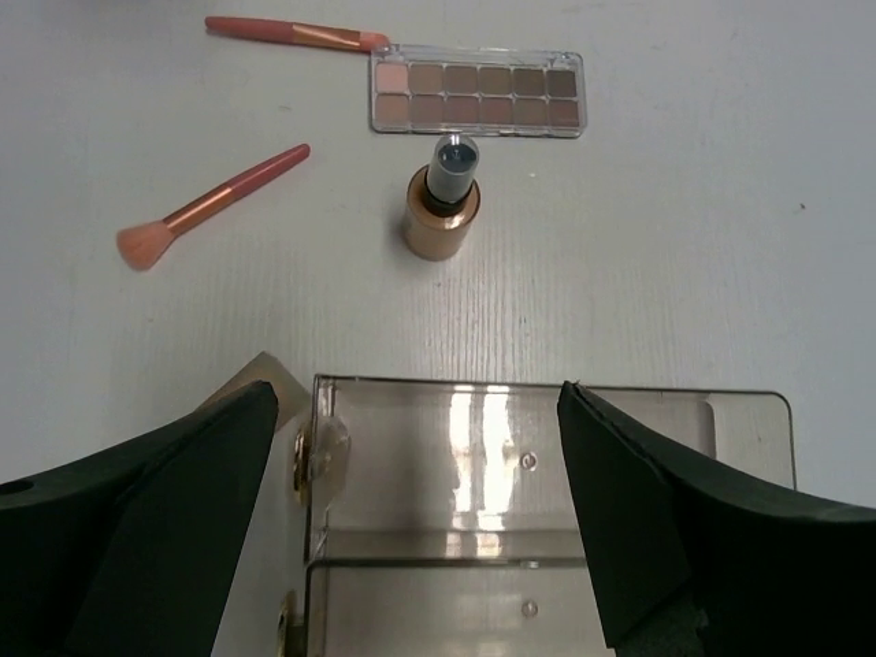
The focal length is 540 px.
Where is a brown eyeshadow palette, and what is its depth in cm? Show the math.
Pixel: (430, 89)
Edge pixels: (371, 87), (584, 94)
Size in the image = √((584 - 371)² + (94 - 87)²) = 213 px
Real size ≈ 13.1 cm
Depth = focal length × real size / size in the image = 540 × 13.1 / 213 = 33.2 cm
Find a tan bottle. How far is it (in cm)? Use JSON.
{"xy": [442, 190], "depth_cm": 23.7}
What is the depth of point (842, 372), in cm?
32.8
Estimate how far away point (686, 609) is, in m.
0.074
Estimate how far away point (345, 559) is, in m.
0.280
